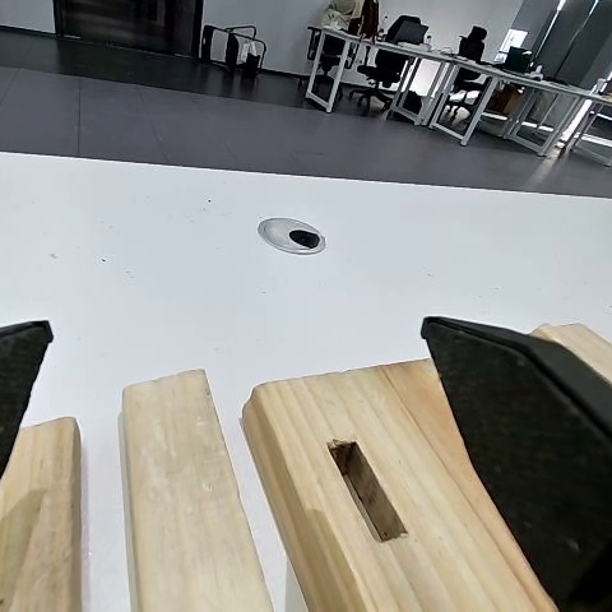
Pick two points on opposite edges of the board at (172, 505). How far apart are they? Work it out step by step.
Real span ≈ 3.5 cm
Opposite edges: (131, 516), (237, 488)
Apparent span = √((237 − 131)² + (516 − 488)²) = 110 px
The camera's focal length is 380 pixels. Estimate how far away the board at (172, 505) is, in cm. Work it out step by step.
Distance from the camera = focal length × real span / apparent span = 380 × 3.5 / 110 = 12.1 cm
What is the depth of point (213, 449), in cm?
14.3
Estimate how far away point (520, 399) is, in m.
0.065
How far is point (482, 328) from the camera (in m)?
0.079
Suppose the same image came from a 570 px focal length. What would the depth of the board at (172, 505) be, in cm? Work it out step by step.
Distance from the camera = focal length × real span / apparent span = 570 × 3.5 / 110 = 18.1 cm
